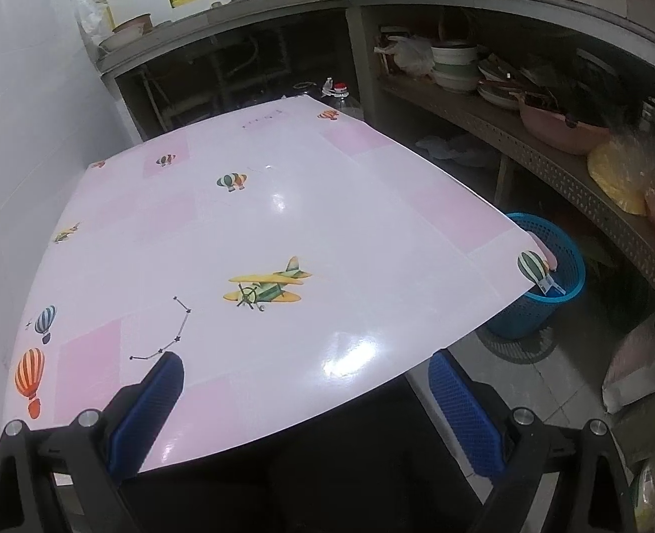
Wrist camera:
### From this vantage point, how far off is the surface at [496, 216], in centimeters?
25.5 cm.

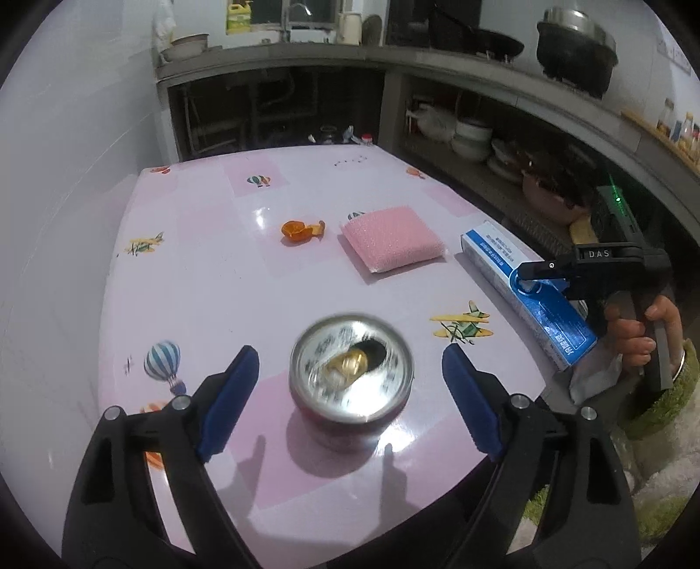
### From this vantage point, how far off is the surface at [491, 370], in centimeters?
21.5 cm.

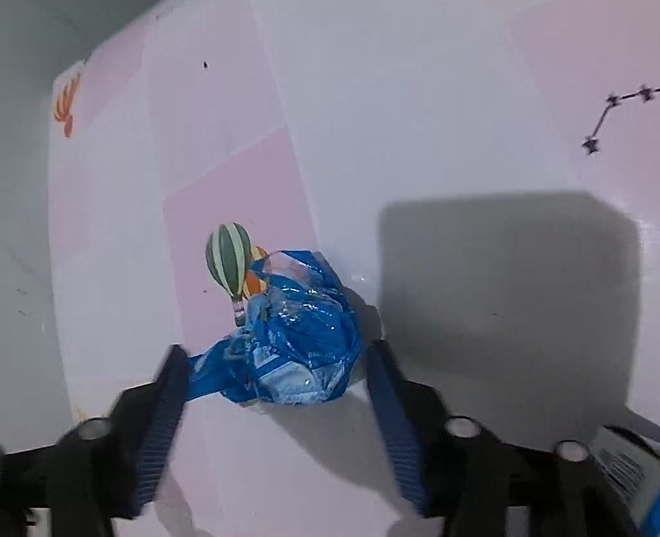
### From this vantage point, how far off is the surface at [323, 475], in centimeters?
15.1 cm.

